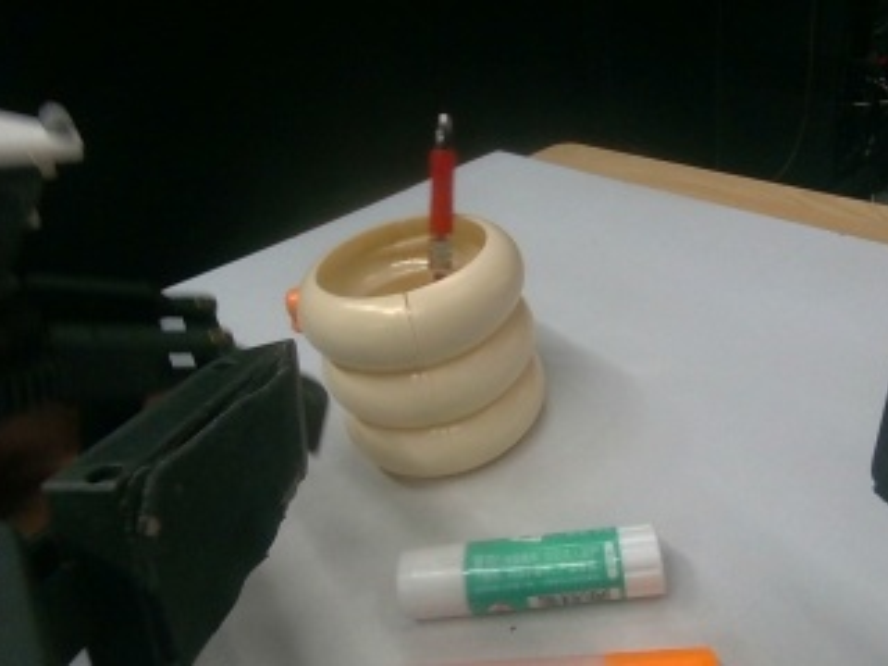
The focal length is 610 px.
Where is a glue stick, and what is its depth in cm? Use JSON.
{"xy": [559, 570], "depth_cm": 21.2}
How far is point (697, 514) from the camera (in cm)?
24.8
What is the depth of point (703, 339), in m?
0.34
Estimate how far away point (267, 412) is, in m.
0.08
